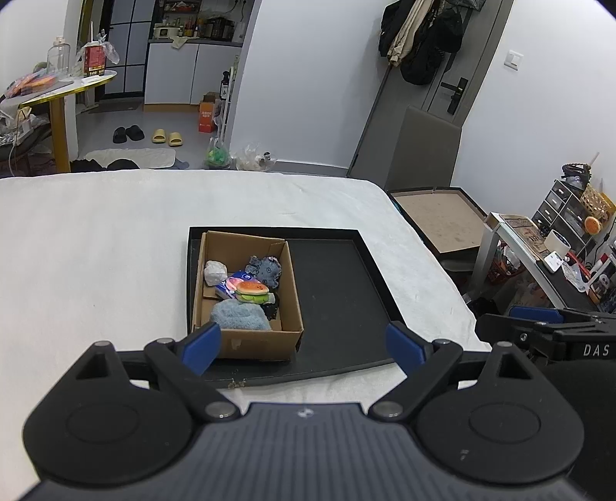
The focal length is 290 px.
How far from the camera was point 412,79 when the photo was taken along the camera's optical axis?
1.286 meters

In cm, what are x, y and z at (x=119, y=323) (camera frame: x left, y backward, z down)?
(32.0, -41.1, 11.3)

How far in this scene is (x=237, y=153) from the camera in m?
1.655

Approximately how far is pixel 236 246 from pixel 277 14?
1459 mm

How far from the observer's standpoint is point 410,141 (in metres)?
1.013

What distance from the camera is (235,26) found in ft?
6.894

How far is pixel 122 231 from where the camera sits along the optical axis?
56.1 cm

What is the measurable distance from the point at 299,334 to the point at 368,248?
1.340ft

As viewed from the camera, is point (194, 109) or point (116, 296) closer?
point (116, 296)

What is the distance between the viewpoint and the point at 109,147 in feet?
5.381

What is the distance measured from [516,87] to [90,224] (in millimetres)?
1560

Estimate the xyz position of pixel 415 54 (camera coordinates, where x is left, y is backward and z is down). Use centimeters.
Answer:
(-59.2, -117.3, -108.7)

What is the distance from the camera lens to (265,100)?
1.531 meters

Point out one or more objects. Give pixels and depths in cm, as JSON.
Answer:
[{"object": "burger plush", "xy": [252, 292], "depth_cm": 44.4}, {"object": "cardboard box", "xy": [285, 297], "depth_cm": 48.7}, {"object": "grey plush", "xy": [266, 268], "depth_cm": 52.5}, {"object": "white bedcover", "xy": [96, 251], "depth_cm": 49.9}, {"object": "fluffy blue cloth", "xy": [239, 316], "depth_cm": 38.9}, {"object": "black tray", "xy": [339, 293], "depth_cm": 59.6}]

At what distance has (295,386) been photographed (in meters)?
0.428

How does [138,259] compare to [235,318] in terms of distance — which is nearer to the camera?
[235,318]

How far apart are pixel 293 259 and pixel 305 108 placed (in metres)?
1.392

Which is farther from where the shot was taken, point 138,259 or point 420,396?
point 138,259
